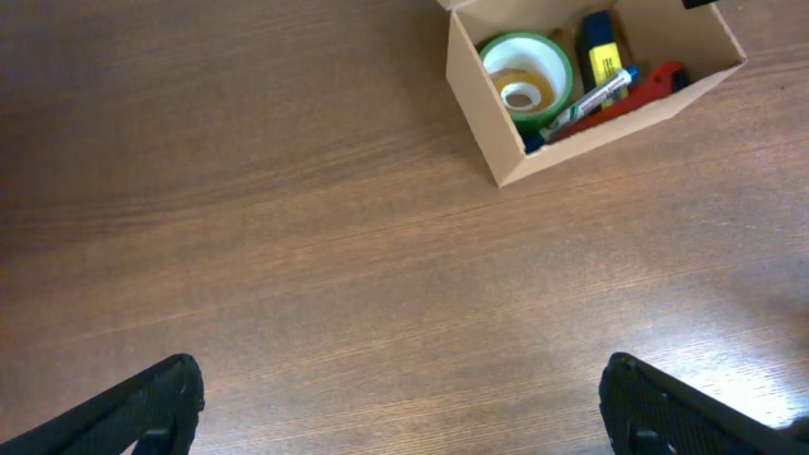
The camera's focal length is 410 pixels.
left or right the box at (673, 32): right
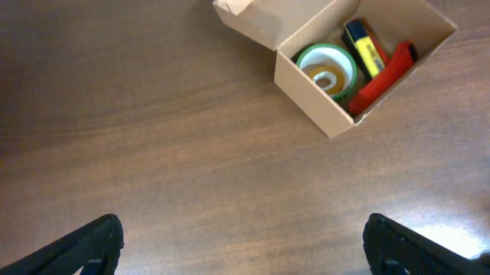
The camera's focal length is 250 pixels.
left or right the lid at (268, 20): right
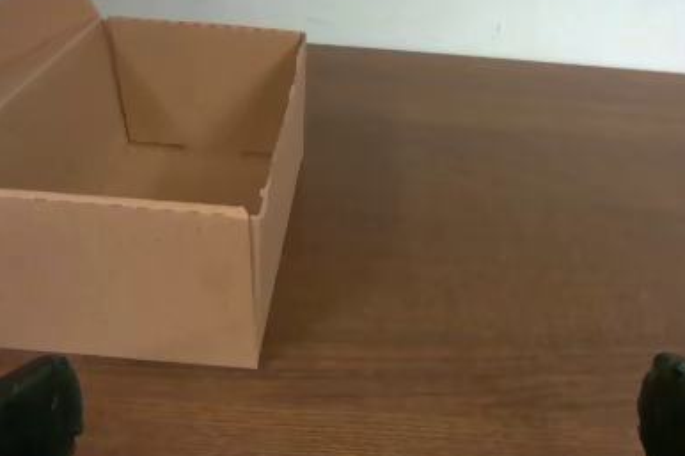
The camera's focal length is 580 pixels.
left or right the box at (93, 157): left
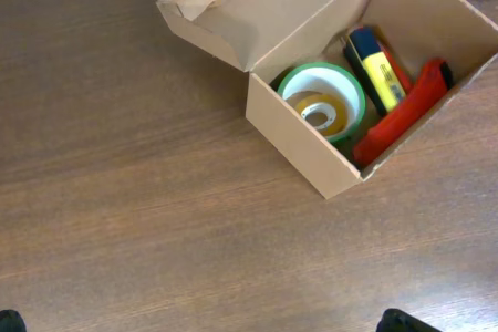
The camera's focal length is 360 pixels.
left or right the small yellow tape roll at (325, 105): right
